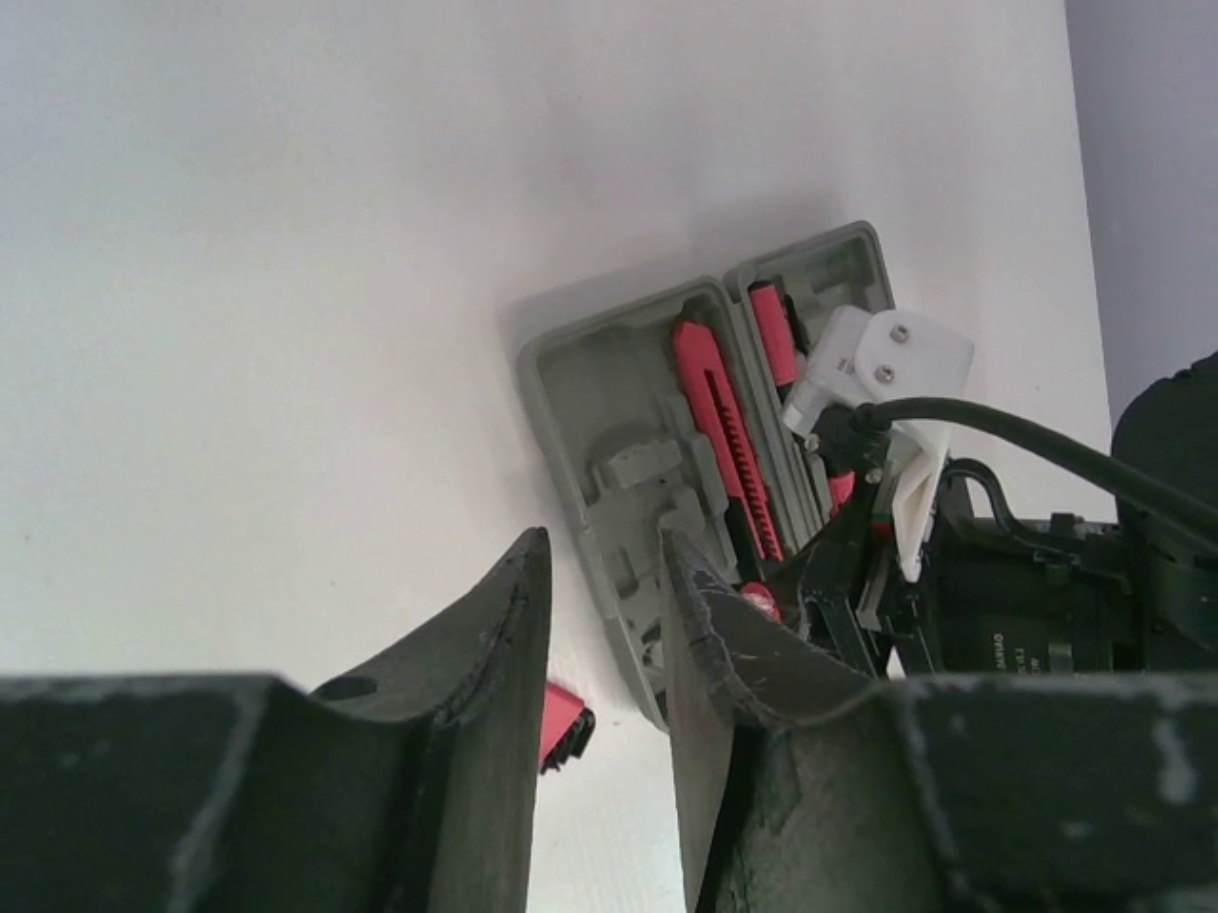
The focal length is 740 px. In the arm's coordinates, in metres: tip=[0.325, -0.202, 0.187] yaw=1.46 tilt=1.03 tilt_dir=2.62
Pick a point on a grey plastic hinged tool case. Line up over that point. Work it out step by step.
Grey plastic hinged tool case: at (632, 465)
Going straight down, the gripper lands at: (367, 517)
Gap right in the image ≈ 0.115 m
Gap up in the image ≈ 0.021 m
Image right, in the arm's axes = (cos(yaw), sin(yaw)) = (cos(1.46), sin(1.46)) = (0.111, 0.994)
Image up, in the arm's axes = (-sin(yaw), cos(yaw)) = (-0.994, 0.111)
Move = gap right × image right + gap up × image up = 0.115 × (0.111, 0.994) + 0.021 × (-0.994, 0.111) = (-0.008, 0.117) m
New position = tip + move = (0.325, -0.202) + (-0.008, 0.117) = (0.317, -0.085) m
Length of the move = √((-0.008)² + 0.117²) = 0.117 m
Lined up before moving (within 0.02 m)? 0.117 ≥ 0.02, so no
